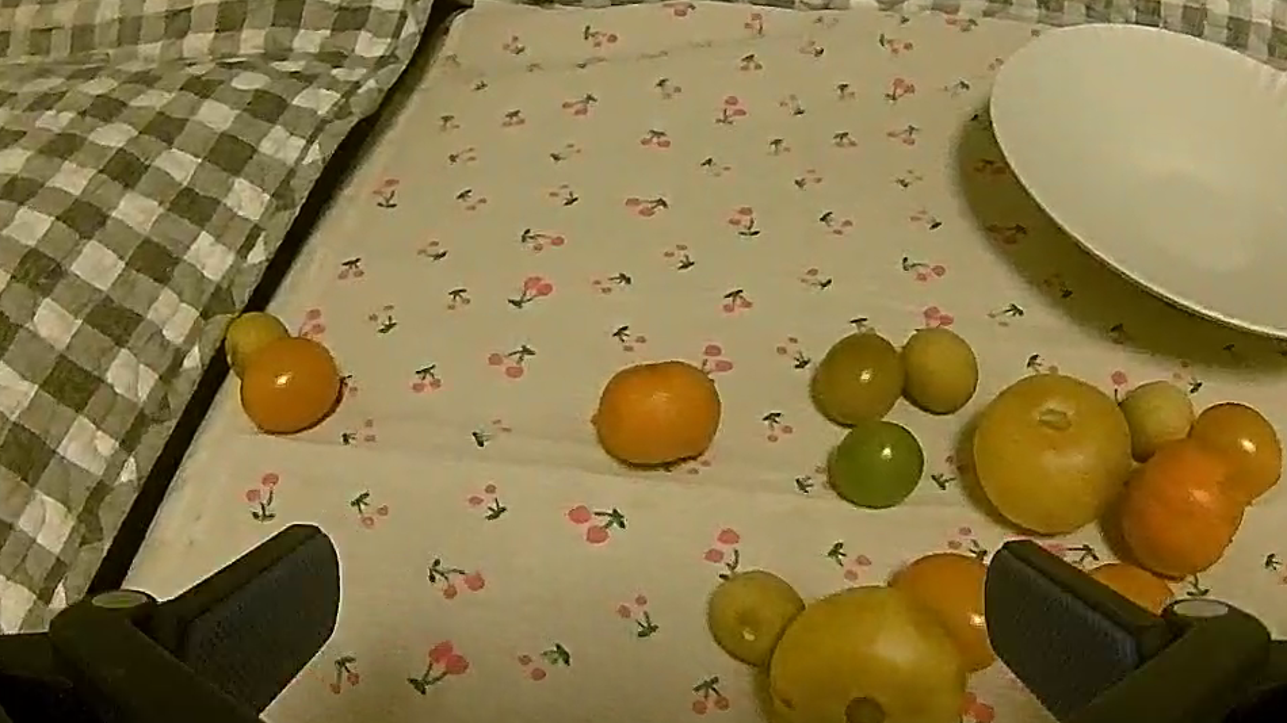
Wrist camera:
**If the yellow fruit at (1049, 444)'s image x-coordinate (increasing rightward) were mistakenly reported using the orange fruit at (659, 413)'s, would the value be too small or too large?**
Too small

**Should I tell a person facing the camera to turn to their left from the yellow fruit at (1049, 444) to find the orange fruit at (659, 413)?**
No

**Is there more horizontal room between the white plate at (1177, 157) and the right edge of the photo than between it and the left edge?**
No

